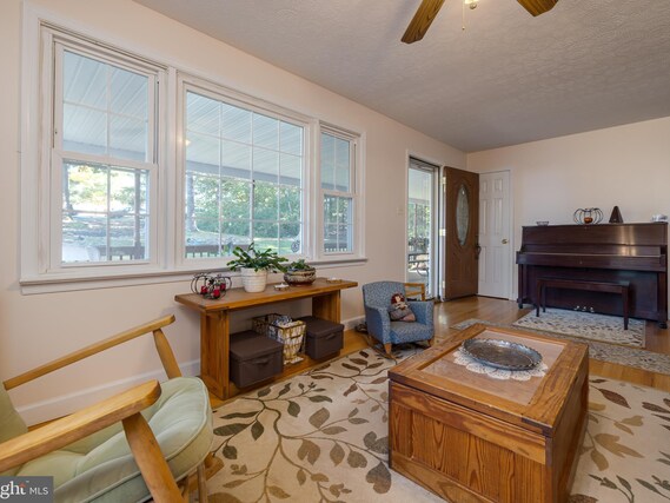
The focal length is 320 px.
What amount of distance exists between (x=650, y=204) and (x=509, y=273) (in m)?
2.04

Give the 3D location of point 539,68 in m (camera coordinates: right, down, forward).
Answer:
(1.93, -1.71, 2.92)

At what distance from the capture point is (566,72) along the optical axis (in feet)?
9.70

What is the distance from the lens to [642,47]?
2.52 metres

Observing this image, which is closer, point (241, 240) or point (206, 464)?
point (206, 464)

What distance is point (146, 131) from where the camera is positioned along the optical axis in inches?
93.9

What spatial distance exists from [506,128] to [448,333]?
3143 mm

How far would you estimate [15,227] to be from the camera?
1.91m

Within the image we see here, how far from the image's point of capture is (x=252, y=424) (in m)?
1.89

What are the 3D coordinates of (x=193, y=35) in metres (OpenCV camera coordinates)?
(-1.09, -1.67, 2.53)

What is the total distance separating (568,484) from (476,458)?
0.45 m

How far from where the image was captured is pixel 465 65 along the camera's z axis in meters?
2.90

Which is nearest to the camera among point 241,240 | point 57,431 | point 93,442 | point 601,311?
point 57,431

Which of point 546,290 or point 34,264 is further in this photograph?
point 546,290

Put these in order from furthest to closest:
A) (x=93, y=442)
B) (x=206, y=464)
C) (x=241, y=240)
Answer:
(x=241, y=240) > (x=206, y=464) > (x=93, y=442)

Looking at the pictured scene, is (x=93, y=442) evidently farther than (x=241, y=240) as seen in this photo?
No

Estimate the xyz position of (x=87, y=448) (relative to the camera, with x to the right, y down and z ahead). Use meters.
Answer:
(-0.85, 0.68, 1.15)

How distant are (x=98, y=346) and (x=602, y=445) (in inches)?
98.0

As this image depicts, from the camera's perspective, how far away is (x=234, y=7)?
7.46ft

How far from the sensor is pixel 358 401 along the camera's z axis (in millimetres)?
2124

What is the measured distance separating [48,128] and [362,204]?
110 inches

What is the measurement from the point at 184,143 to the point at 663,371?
4209 mm

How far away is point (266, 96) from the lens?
2.95m
